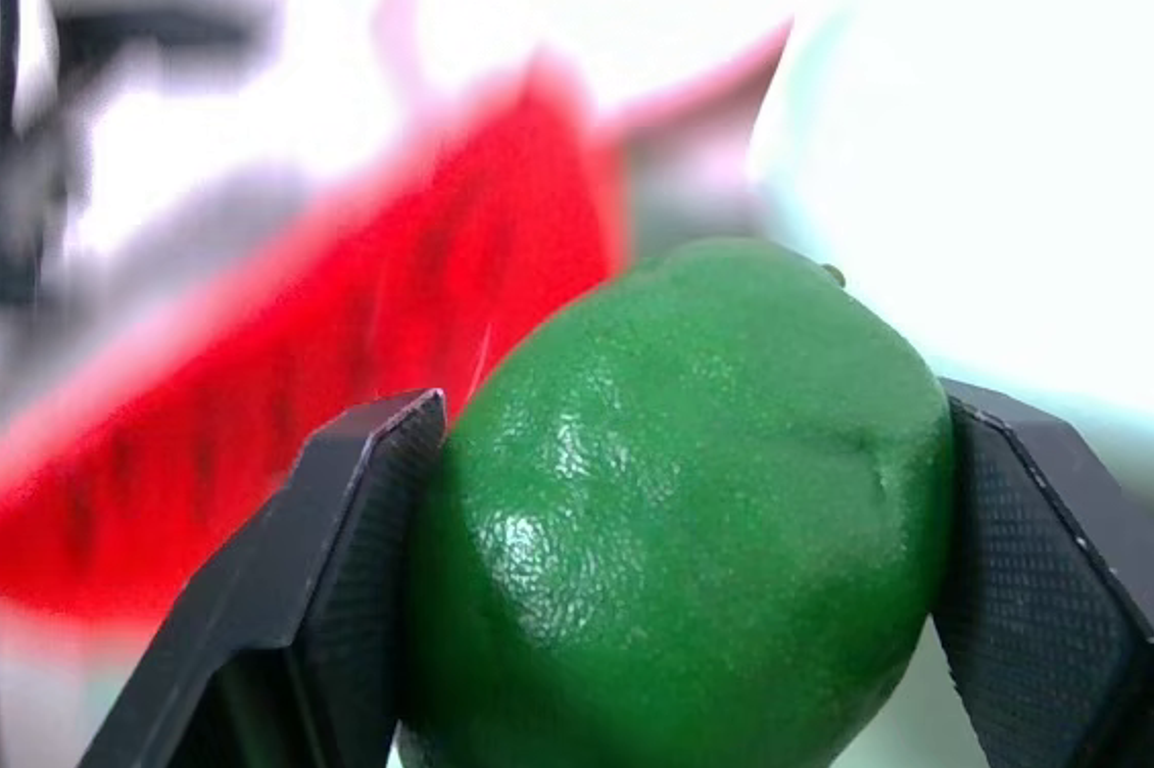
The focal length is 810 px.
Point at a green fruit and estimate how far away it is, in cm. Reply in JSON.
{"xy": [683, 528], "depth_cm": 6.7}
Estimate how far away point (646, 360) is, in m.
0.076
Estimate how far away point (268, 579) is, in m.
0.061
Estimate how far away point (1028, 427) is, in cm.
7.5
